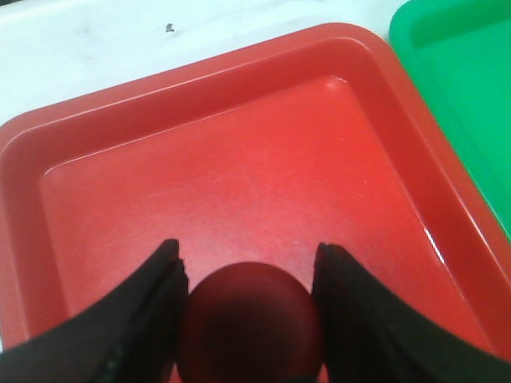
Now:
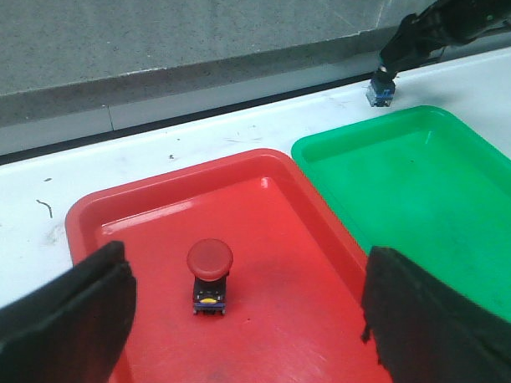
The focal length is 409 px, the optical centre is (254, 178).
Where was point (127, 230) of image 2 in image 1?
[96, 177]
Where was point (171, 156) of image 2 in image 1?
[169, 27]
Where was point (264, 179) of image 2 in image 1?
[333, 81]
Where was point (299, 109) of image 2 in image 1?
out of view
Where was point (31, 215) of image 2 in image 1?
out of view
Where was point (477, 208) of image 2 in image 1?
out of view
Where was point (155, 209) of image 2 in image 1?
[143, 137]
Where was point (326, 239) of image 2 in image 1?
[447, 218]
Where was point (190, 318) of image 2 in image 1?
hidden
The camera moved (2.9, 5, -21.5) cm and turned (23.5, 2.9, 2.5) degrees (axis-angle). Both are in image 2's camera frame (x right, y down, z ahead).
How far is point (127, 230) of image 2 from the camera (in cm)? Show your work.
In image 1: (96, 177)
Lens distortion: small
Corrected for the turn = (96, 177) rotated by (-23.5, -2.9, -2.5) degrees = (59, 365)
Parallax in y = 365 - 230 = 135 px
Pixels from centre = 365 - 178 = 187 px
Depth = (focal length * move down - pixels from centre * move ahead) / parallax = (409 * 5 - 187 * (-21.5)) / 135 = (2045 - (-4020.5)) / 135 = 6065.5 / 135 = 44.9 cm
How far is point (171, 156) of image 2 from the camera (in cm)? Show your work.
In image 1: (169, 27)
Lens distortion: small
Corrected for the turn = (169, 27) rotated by (-23.5, -2.9, -2.5) degrees = (150, 204)
Parallax in y = 204 - 156 = 48 px
Pixels from centre = 204 - 178 = 26 px
Depth = (focal length * move down - pixels from centre * move ahead) / parallax = (409 * 5 - 26 * (-21.5)) / 48 = (2045 - (-559)) / 48 = 2604 / 48 = 54.2 cm
